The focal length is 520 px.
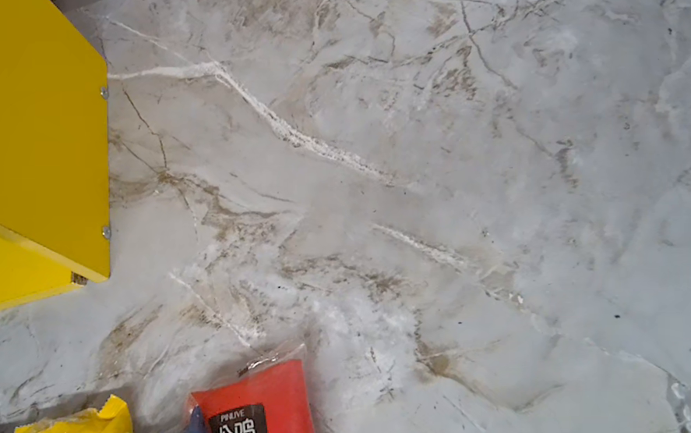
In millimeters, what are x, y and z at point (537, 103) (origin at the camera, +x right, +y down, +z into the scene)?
(134, -73, 380)

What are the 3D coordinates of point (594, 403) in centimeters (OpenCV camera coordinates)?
(14.4, 10.2, 30.4)

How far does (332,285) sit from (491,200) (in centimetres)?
12.1

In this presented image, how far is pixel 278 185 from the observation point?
1.318ft

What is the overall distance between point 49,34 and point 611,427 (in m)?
0.46

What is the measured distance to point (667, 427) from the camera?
292 millimetres

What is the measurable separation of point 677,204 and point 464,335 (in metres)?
0.15

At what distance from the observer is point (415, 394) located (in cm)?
32.5

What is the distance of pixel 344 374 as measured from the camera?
1.113 ft

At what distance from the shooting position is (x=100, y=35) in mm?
501

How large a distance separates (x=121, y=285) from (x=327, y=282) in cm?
16.6

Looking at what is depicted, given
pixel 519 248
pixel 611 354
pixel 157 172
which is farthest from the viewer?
pixel 157 172

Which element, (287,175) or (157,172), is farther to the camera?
(157,172)

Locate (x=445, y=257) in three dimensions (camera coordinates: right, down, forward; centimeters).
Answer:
(6.7, 2.7, 35.4)

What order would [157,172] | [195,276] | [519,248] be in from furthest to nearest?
[157,172], [195,276], [519,248]

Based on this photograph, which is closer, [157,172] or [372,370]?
[372,370]

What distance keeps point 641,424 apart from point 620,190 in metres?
0.13

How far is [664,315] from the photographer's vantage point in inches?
12.35

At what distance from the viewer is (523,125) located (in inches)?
14.83

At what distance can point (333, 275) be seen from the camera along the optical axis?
1.200 ft

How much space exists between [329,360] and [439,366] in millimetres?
72

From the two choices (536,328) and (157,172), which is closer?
(536,328)

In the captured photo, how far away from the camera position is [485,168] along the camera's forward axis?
0.37m
